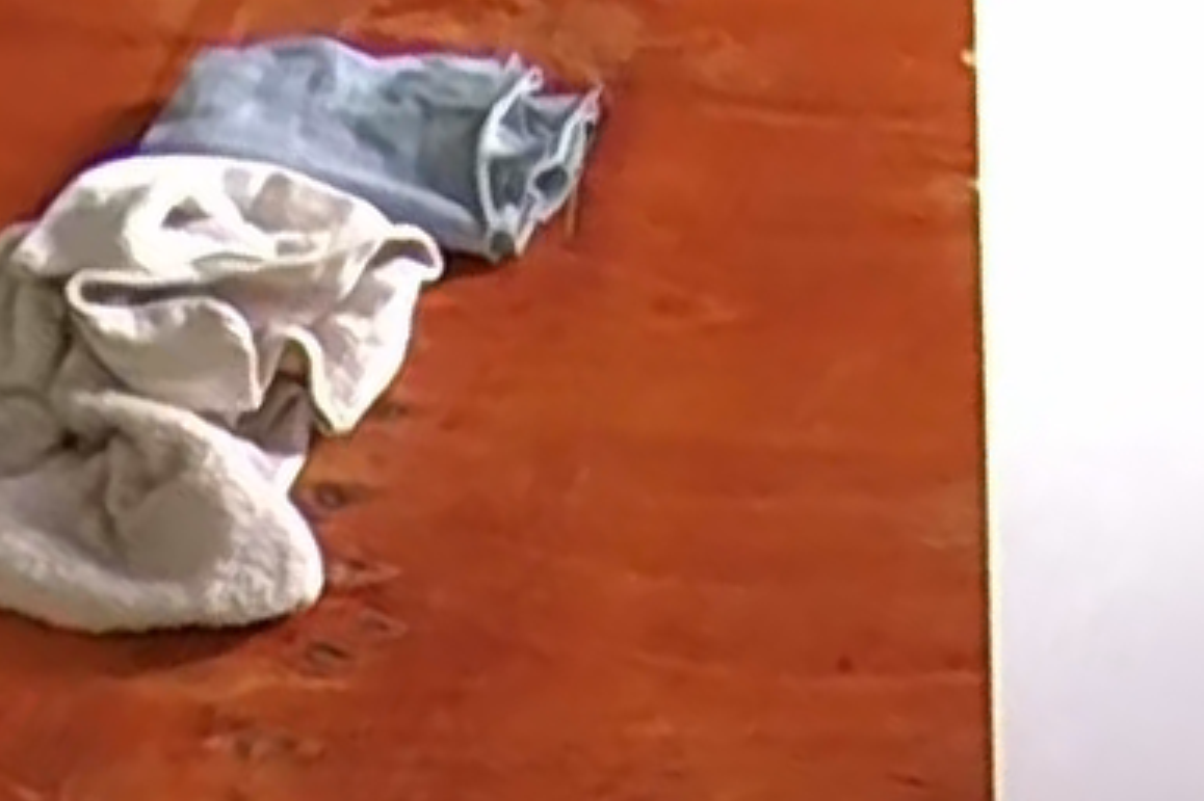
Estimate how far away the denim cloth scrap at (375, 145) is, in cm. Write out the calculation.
Edges: (190, 62), (577, 186)
Actual size ≈ 14.1 cm
Apparent size = √((577 - 190)² + (186 - 62)²) = 406 px
Focal length ≈ 1950 px
Depth = focal length × actual size / apparent size = 1950 × 14.1 / 406 = 67.7 cm
